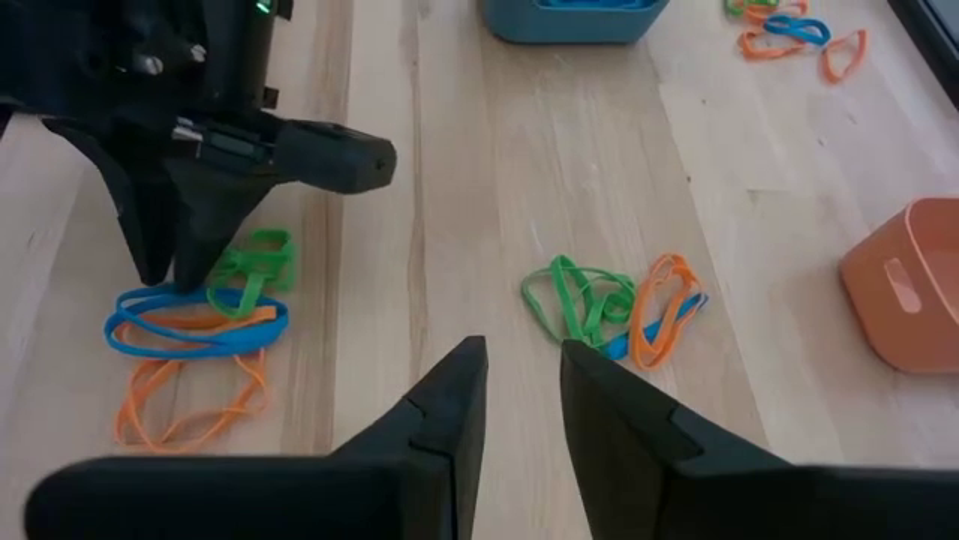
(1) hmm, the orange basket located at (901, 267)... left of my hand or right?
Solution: Right
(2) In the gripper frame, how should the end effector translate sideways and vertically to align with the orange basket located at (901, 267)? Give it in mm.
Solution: Right: 234 millimeters / down: 41 millimeters
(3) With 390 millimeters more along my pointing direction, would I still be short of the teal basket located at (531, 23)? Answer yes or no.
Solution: No
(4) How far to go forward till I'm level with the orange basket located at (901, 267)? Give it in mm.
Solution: 168 millimeters
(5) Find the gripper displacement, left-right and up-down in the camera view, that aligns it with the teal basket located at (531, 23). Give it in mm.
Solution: Right: 25 millimeters / up: 101 millimeters
